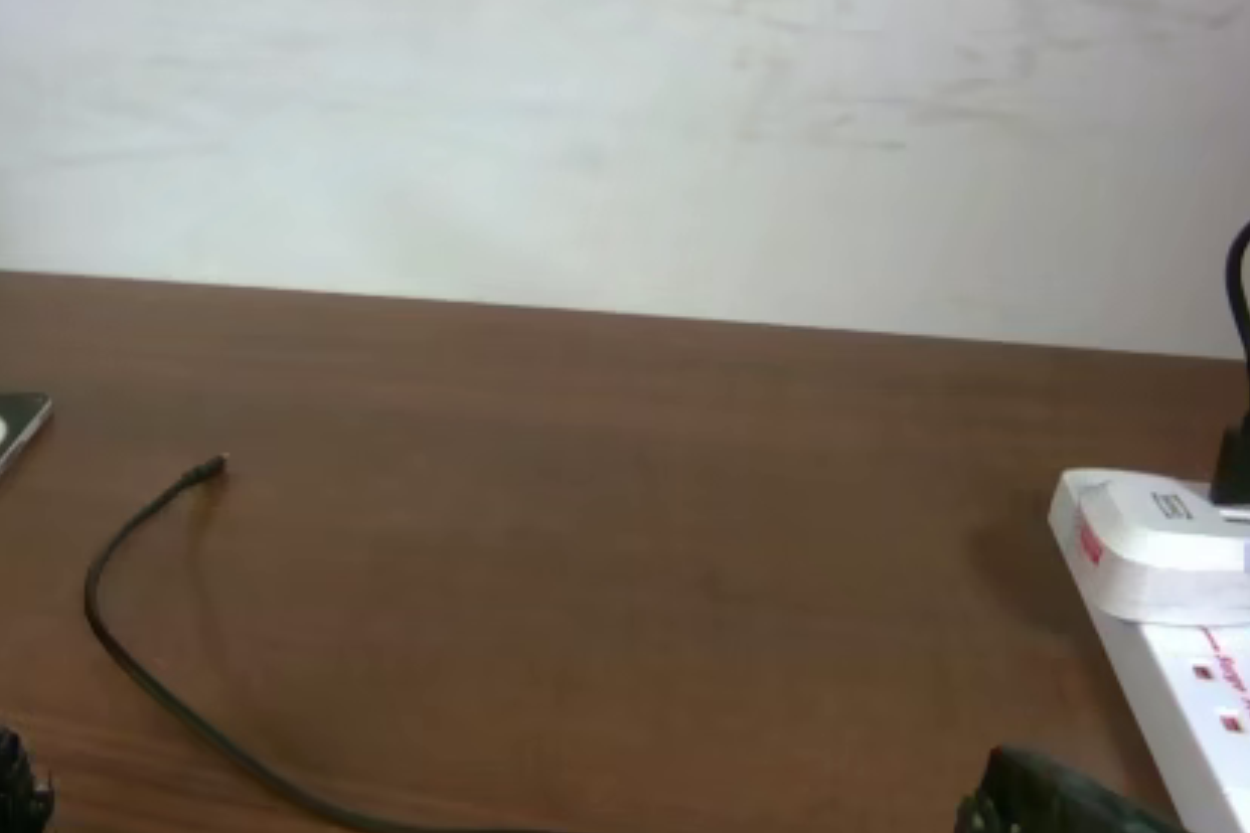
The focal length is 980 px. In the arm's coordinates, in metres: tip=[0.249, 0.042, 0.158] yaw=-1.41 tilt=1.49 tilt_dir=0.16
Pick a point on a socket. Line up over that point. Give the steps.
Socket: at (1245, 644)
Spot straight below the gripper: below the picture
Offset right in the picture ≈ 0.238 m
Offset up in the picture ≈ 0.179 m
Picture right, in the arm's axes = (cos(yaw), sin(yaw)) = (cos(-1.41), sin(-1.41)) = (0.160, -0.987)
Picture up, in the arm's axes = (-sin(yaw), cos(yaw)) = (0.987, 0.160)
Move = offset right × picture right + offset up × picture up = 0.238 × (0.160, -0.987) + 0.179 × (0.987, 0.160) = (0.215, -0.206) m
Target = tip + move = (0.249, 0.042) + (0.215, -0.206) = (0.464, -0.164) m
Length of the move = √(0.215² + (-0.206)²) = 0.298 m
Already lined up (within 0.02 m)? 0.298 ≥ 0.02, so no
